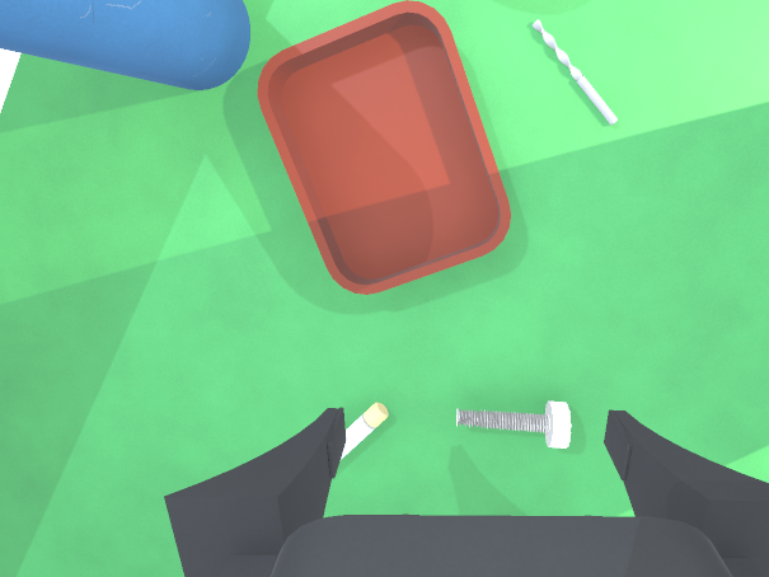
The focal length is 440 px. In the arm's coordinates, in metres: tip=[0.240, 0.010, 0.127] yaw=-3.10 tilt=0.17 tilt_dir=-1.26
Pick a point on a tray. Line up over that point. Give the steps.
Tray: at (385, 148)
Where the gripper would land: (472, 356)
Offset right in the image ≈ -0.037 m
Offset up in the image ≈ 0.091 m
Image right, in the arm's axes = (cos(yaw), sin(yaw)) = (cos(-3.10), sin(-3.10)) = (-0.999, -0.042)
Image up, in the arm's axes = (-sin(yaw), cos(yaw)) = (0.042, -0.999)
Move = offset right × image right + offset up × image up = -0.037 × (-0.999, -0.042) + 0.091 × (0.042, -0.999) = (0.041, -0.089) m
New position = tip + move = (0.240, 0.010) + (0.041, -0.089) = (0.281, -0.079) m
Length of the move = √(0.041² + (-0.089)²) = 0.098 m
Lined up already (within 0.02 m)? 0.098 ≥ 0.02, so no
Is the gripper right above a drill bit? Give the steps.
Drill bit: at (577, 75)
Where the gripper would land: (472, 356)
Offset right in the image ≈ 0.039 m
Offset up in the image ≈ 0.117 m
Image right, in the arm's axes = (cos(yaw), sin(yaw)) = (cos(-3.10), sin(-3.10)) = (-0.999, -0.042)
Image up, in the arm's axes = (-sin(yaw), cos(yaw)) = (0.042, -0.999)
Move = offset right × image right + offset up × image up = 0.039 × (-0.999, -0.042) + 0.117 × (0.042, -0.999) = (-0.034, -0.119) m
New position = tip + move = (0.240, 0.010) + (-0.034, -0.119) = (0.206, -0.109) m
Length of the move = √((-0.034)² + (-0.119)²) = 0.124 m
Lined up (within 0.02 m)? 0.124 ≥ 0.02, so no
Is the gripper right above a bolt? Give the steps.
Bolt: at (547, 422)
Where the gripper would land: (472, 356)
Offset right in the image ≈ 0.032 m
Offset up in the image ≈ -0.024 m
Image right, in the arm's axes = (cos(yaw), sin(yaw)) = (cos(-3.10), sin(-3.10)) = (-0.999, -0.042)
Image up, in the arm's axes = (-sin(yaw), cos(yaw)) = (0.042, -0.999)
Move = offset right × image right + offset up × image up = 0.032 × (-0.999, -0.042) + (-0.024) × (0.042, -0.999) = (-0.033, 0.023) m
New position = tip + move = (0.240, 0.010) + (-0.033, 0.023) = (0.207, 0.033) m
Length of the move = √((-0.033)² + 0.023²) = 0.040 m
Lined up (within 0.02 m)? 0.040 ≥ 0.02, so no
